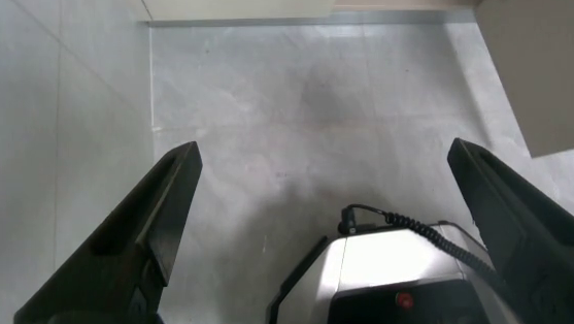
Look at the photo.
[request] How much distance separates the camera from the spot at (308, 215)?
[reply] Roughly 81.3 centimeters.
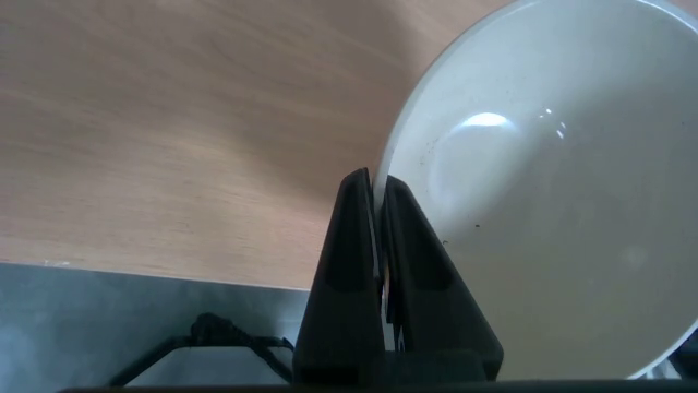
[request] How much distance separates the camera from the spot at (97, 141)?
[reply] Roughly 13.0 centimeters.
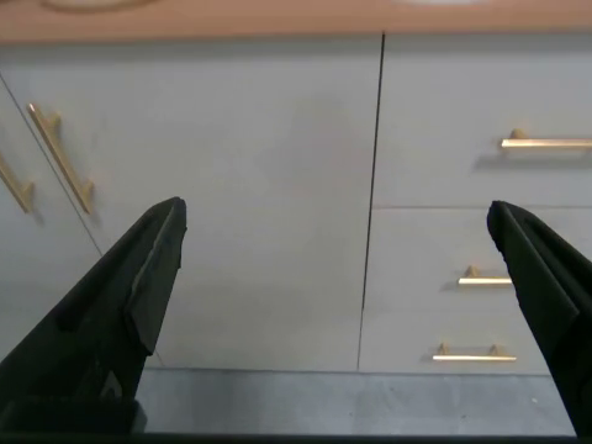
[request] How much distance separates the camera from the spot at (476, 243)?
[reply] Roughly 56.6 centimeters.
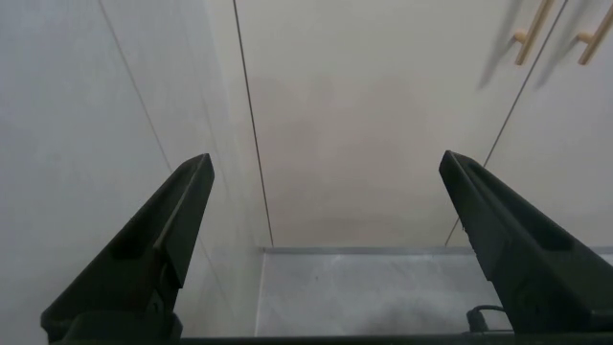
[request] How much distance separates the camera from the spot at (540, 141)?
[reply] Roughly 50.8 centimeters.
